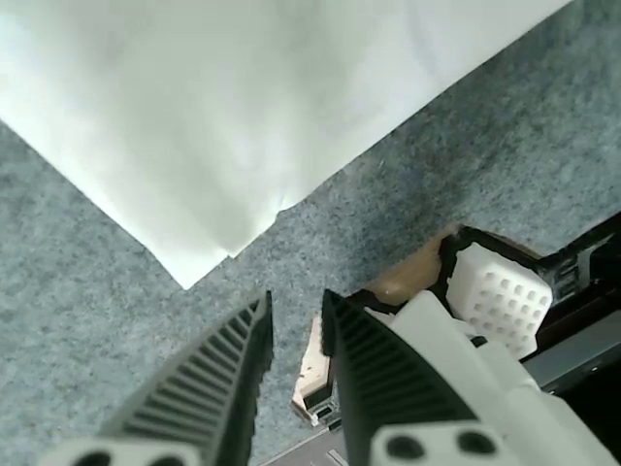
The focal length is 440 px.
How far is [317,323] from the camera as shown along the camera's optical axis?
189 millimetres

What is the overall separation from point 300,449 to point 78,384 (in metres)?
0.131

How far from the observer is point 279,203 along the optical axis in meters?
0.149

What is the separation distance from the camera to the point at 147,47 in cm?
11.2

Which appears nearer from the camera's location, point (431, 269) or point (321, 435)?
point (431, 269)

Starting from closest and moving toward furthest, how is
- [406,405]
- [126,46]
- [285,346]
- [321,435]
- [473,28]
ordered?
[406,405] → [126,46] → [473,28] → [285,346] → [321,435]

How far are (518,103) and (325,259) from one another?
0.090 m

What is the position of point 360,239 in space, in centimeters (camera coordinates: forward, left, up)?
(16.8, -2.0, -0.2)

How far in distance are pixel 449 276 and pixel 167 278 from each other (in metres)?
0.124

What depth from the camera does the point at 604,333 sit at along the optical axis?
35.3 cm

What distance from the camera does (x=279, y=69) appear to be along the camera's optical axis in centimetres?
12.4

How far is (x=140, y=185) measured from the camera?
0.132 meters

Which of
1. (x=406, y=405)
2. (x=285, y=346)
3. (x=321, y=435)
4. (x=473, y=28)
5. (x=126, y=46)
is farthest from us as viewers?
(x=321, y=435)

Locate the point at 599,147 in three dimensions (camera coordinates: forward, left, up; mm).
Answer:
(183, -121, 37)

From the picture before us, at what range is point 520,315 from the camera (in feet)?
0.683

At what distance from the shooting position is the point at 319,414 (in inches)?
9.25

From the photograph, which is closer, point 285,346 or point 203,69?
point 203,69

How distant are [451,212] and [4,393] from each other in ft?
0.608

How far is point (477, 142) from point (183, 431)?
0.139m

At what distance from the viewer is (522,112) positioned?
0.532 ft

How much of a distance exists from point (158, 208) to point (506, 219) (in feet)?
0.474

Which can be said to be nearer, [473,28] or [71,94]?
[71,94]

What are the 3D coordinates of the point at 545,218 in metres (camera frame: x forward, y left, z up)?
(0.200, -0.108, 0.007)
